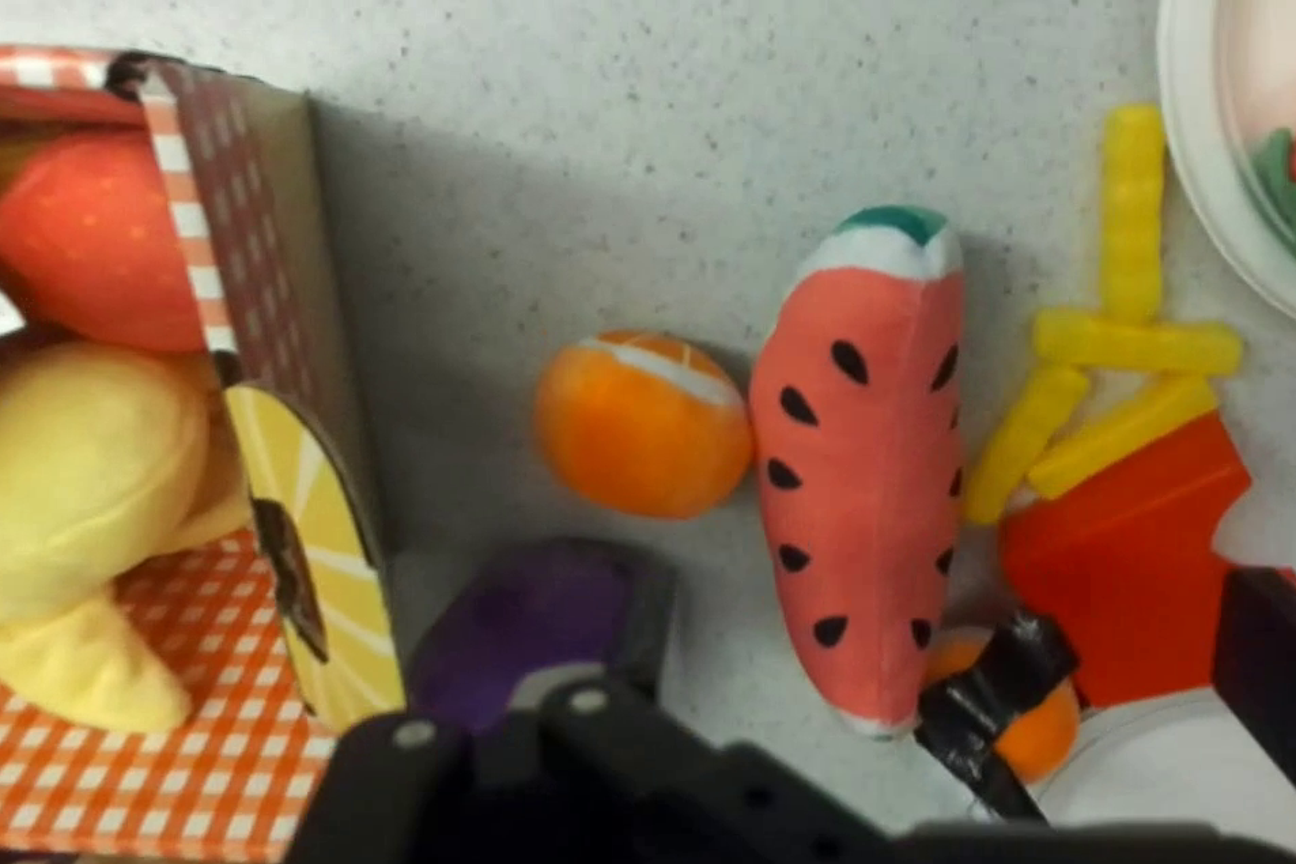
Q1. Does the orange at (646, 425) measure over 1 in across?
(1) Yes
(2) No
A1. 1

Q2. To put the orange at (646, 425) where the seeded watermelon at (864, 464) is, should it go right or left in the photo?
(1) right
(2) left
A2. 1

